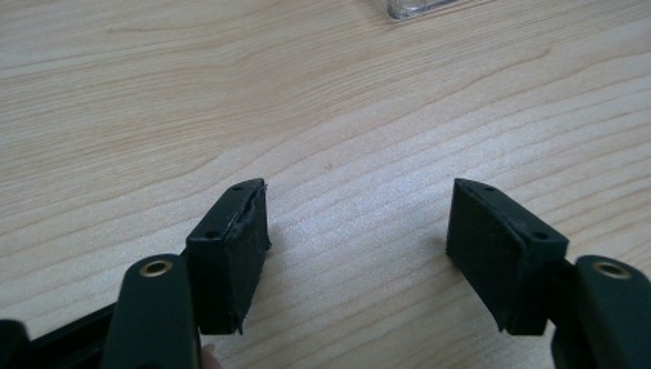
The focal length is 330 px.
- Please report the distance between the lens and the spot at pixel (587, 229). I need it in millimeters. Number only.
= 109
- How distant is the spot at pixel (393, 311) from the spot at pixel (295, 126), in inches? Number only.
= 3.0
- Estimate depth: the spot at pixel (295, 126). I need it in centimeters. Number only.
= 13.2
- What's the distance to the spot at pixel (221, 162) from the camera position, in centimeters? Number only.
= 12.4
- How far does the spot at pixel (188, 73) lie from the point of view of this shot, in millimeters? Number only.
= 148
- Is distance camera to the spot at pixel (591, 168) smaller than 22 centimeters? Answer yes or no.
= yes
